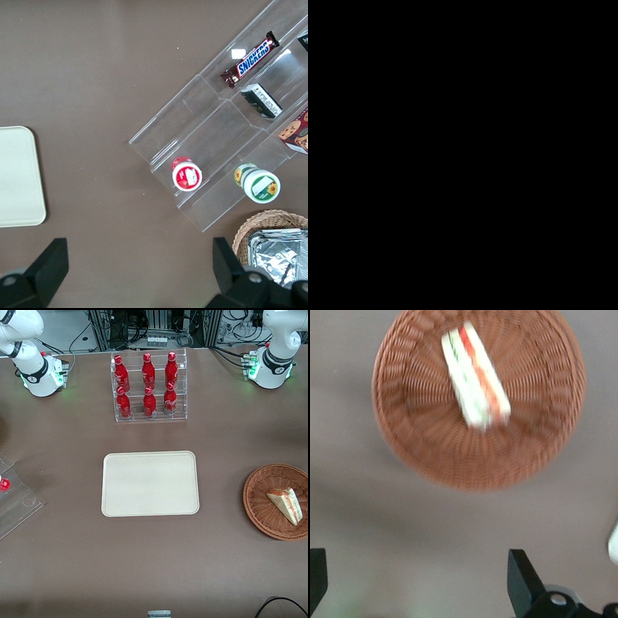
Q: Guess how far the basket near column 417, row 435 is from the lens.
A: 19 in
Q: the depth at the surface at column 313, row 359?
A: 18 in
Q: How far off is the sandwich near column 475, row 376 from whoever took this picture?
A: 15 in
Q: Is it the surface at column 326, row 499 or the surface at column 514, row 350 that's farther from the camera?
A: the surface at column 326, row 499
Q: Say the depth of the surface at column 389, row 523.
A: 22 in
